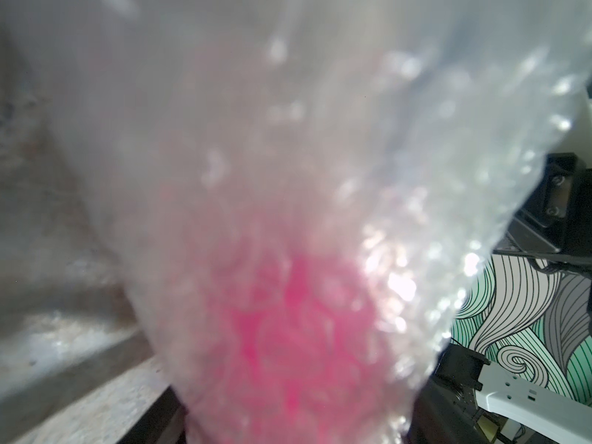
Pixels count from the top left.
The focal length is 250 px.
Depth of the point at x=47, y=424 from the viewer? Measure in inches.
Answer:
2.9 inches.
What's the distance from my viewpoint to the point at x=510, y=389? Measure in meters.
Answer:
0.391 meters.
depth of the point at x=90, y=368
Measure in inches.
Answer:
3.0 inches.
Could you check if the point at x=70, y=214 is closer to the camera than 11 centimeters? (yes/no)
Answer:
Yes.
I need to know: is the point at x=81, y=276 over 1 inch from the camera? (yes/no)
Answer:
Yes.
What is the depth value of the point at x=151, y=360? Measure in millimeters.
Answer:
92 millimeters.
